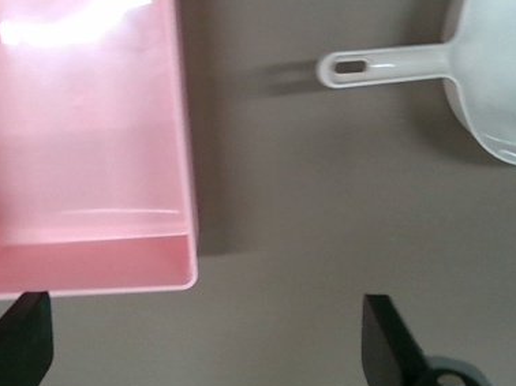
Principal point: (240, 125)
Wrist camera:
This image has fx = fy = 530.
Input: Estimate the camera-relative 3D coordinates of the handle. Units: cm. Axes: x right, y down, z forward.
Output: (17.2, -6.1, 50.6)
